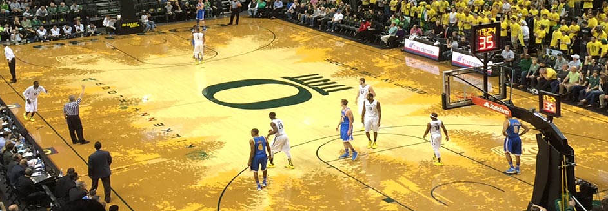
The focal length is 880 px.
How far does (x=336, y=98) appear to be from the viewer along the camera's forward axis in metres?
24.1

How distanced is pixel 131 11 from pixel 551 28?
1727cm

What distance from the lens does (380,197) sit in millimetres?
16457

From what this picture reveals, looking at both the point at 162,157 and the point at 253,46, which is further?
the point at 253,46

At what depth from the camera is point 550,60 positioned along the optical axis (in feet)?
82.4

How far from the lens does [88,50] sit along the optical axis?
107 ft

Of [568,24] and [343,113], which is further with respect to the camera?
[568,24]

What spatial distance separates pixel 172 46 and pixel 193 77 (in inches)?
242

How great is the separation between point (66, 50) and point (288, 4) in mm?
10568

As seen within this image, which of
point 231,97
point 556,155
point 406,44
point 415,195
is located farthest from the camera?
point 406,44

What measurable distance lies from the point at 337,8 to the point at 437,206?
20.7 metres

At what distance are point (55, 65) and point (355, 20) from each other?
11.5m

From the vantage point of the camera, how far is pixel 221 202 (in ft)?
53.8

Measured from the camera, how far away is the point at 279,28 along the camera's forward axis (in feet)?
120

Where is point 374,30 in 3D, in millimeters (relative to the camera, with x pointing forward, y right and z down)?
(32168, 2593, -2749)

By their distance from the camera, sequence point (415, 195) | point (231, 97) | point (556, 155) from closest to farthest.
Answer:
point (556, 155) < point (415, 195) < point (231, 97)

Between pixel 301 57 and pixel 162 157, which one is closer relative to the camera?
pixel 162 157

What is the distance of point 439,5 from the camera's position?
31172mm

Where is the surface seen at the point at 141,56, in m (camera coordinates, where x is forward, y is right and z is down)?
(31.15, -5.80, -1.75)

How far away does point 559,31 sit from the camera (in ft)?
85.2

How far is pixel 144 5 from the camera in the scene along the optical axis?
3860 centimetres

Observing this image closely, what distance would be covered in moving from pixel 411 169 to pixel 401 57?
1210 centimetres

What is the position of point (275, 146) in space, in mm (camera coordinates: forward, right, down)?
(17873, -584, 838)
